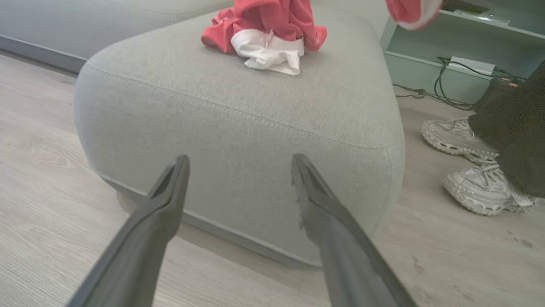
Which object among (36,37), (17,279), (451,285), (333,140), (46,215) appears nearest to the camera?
(333,140)

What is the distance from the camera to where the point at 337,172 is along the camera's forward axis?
14.62 inches

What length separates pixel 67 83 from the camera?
960 mm

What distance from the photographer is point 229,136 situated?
1.243 ft

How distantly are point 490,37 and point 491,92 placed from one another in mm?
326

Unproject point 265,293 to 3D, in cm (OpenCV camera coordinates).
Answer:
(-1.6, 27.5, 52.8)

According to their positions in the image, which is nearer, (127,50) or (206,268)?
(127,50)

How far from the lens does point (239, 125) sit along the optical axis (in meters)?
0.372

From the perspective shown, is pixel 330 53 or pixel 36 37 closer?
pixel 330 53

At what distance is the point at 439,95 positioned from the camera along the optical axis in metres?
1.581

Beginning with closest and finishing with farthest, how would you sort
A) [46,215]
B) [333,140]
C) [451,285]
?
[333,140], [46,215], [451,285]

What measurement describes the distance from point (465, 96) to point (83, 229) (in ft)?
6.258

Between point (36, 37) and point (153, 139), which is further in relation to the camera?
point (36, 37)

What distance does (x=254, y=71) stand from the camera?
0.411 m

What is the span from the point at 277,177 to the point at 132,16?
0.769 m

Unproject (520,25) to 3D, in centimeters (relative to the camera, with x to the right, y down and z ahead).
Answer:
(128.9, -65.9, 133.0)

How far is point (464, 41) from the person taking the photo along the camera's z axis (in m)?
1.449

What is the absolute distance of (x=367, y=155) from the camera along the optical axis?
0.363m

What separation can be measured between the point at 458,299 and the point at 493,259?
7.90 inches

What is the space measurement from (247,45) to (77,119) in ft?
1.161

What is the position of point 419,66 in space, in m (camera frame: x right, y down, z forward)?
(0.852, -0.506, 1.529)

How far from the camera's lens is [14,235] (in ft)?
1.596

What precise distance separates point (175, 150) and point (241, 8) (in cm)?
25.2
